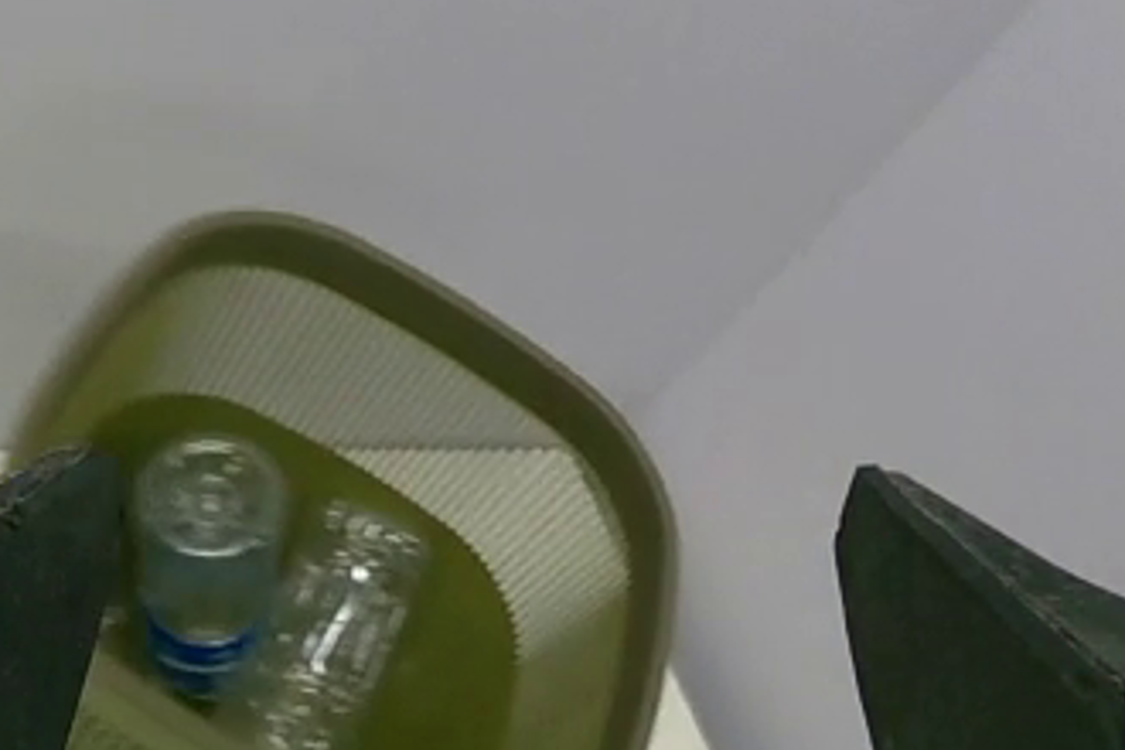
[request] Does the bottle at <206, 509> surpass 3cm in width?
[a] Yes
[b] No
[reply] [a] Yes
